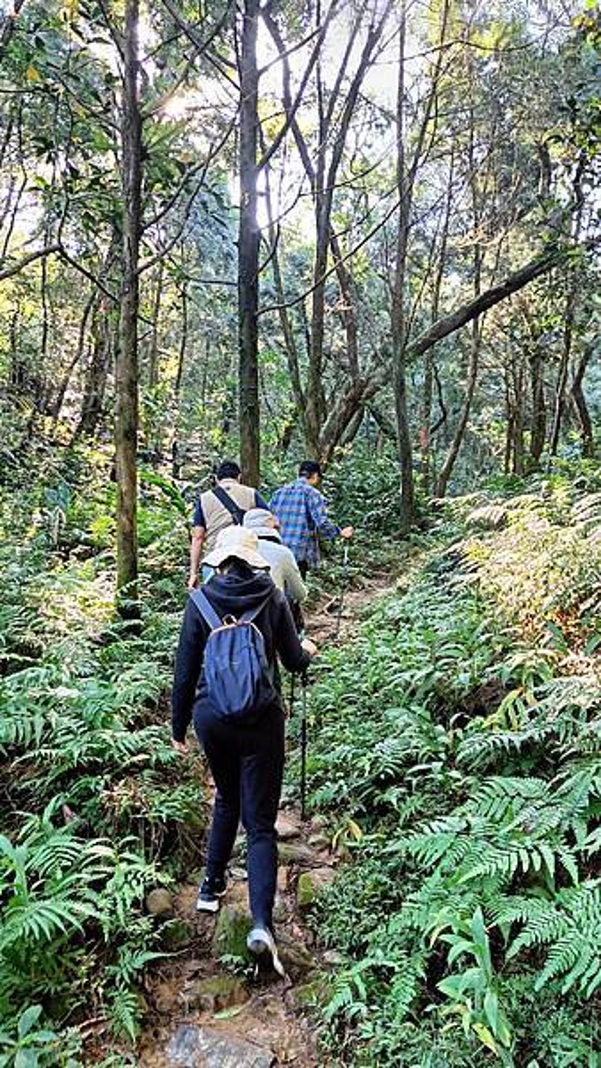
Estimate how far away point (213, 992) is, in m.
3.647
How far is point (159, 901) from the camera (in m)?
4.070
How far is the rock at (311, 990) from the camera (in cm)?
361.9
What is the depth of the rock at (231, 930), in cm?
390.4
